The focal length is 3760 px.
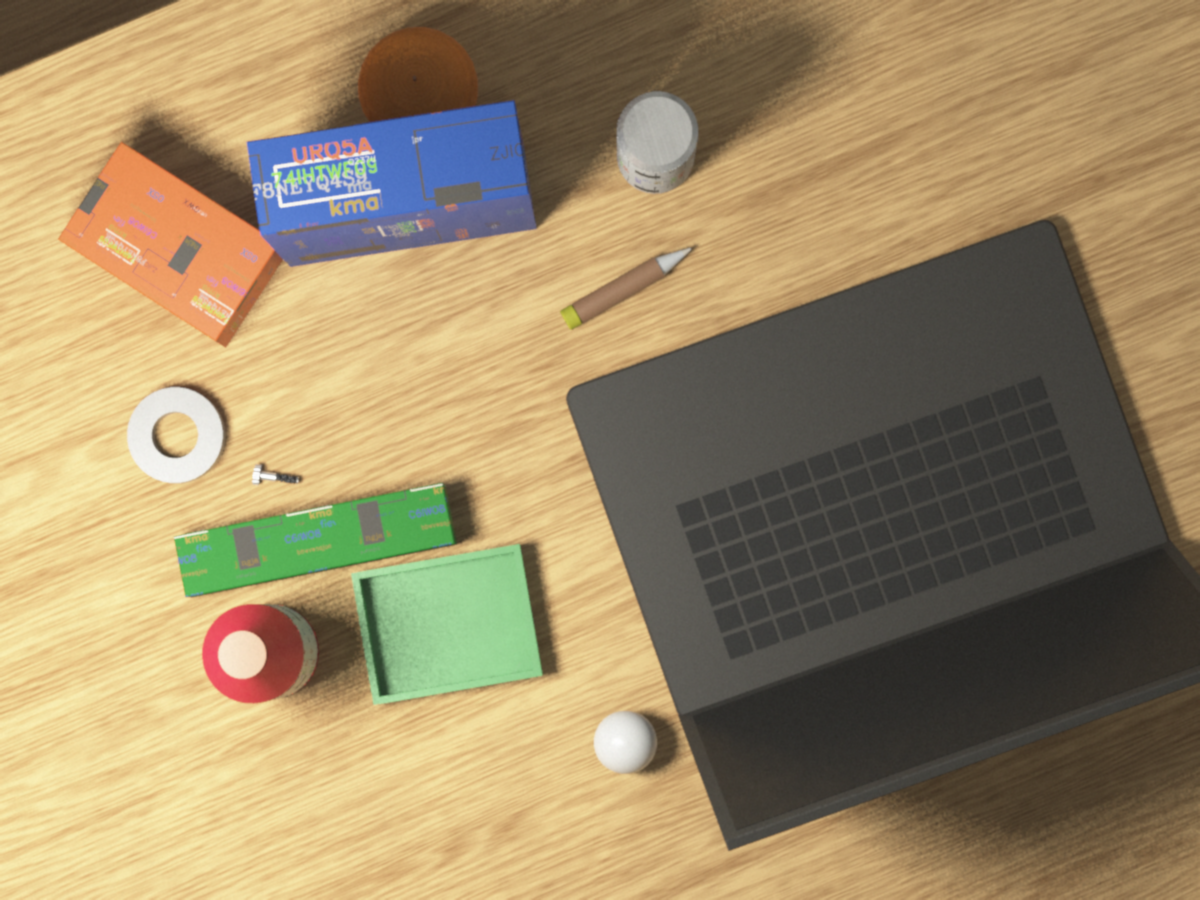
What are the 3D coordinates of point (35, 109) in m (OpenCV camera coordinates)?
(-0.388, -0.234, 2.587)

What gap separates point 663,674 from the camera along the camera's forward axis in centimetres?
255.8

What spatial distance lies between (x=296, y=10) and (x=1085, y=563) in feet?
2.165

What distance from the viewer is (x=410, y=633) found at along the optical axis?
256.7 centimetres

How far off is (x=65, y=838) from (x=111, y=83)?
518mm

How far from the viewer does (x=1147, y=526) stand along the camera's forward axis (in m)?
2.559

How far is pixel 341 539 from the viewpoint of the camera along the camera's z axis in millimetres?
2533

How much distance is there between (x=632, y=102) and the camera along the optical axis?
245.3 centimetres

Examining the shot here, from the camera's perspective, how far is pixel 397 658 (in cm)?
256.6

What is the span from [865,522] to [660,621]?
0.508ft

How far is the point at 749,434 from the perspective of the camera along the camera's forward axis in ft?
8.408

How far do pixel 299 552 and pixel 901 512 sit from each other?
0.409m

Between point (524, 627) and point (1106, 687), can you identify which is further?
point (524, 627)

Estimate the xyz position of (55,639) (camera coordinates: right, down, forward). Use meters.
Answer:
(-0.372, 0.130, 2.571)

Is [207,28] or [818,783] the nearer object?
[818,783]

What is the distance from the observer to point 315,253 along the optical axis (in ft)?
8.261

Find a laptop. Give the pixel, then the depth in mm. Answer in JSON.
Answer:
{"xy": [890, 533], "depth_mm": 2559}

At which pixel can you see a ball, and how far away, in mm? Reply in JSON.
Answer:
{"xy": [625, 742], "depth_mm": 2523}
